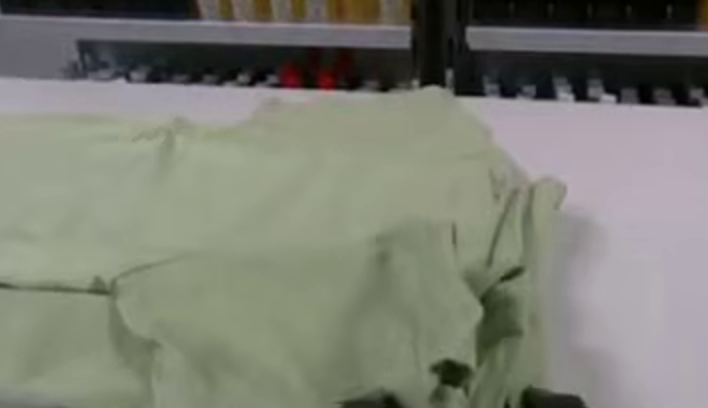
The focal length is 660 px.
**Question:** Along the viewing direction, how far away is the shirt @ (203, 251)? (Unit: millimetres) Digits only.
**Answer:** 365

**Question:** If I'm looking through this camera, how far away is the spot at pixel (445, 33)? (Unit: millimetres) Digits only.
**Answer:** 1193

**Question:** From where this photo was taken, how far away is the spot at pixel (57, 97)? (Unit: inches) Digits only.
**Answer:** 25.1

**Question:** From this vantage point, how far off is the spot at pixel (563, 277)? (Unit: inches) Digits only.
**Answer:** 13.1

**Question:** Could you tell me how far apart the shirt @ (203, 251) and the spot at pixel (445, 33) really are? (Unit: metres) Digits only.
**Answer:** 0.924

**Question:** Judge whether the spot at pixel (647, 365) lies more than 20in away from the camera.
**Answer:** no

